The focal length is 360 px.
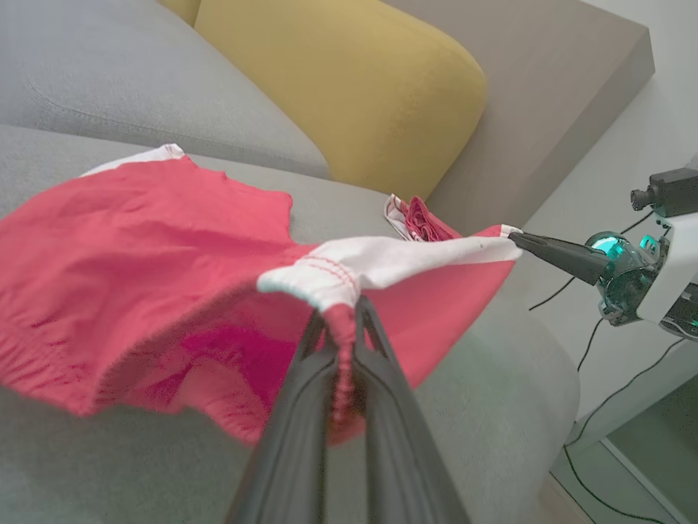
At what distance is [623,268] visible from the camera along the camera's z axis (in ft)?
0.95

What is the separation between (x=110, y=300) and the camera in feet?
0.59

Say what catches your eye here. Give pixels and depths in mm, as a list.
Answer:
- yellow pillow [348,88]: 843 mm

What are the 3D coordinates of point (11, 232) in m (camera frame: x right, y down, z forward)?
(-0.180, -0.016, 0.181)

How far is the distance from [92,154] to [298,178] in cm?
25.7

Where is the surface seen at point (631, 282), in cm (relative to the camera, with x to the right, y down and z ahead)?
(23.0, 1.7, 28.8)

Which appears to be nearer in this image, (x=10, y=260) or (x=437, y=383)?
(x=10, y=260)

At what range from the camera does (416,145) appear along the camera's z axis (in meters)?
0.83

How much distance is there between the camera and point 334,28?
34.55 inches

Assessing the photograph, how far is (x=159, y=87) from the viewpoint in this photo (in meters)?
0.57

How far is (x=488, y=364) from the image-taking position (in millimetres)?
383

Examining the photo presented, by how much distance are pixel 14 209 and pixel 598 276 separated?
41.4cm

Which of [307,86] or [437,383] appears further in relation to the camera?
[307,86]

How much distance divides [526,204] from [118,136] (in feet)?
3.16

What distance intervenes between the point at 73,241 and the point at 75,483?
127 mm

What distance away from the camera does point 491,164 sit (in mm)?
942

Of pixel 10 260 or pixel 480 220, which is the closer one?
pixel 10 260

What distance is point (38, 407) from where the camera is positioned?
14.3 cm
